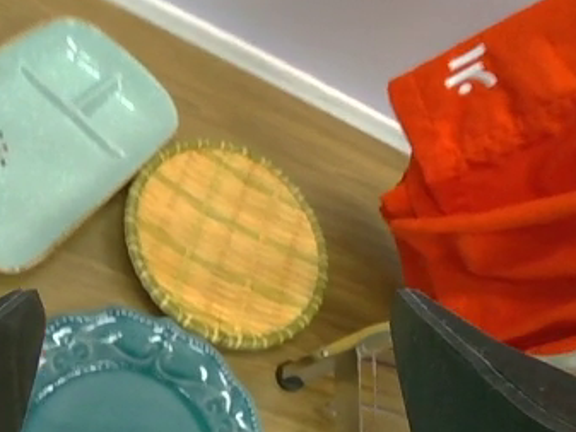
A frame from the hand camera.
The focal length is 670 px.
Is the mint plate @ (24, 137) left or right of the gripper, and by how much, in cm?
15 cm to the left
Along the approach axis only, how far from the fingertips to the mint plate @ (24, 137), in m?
~0.28 m
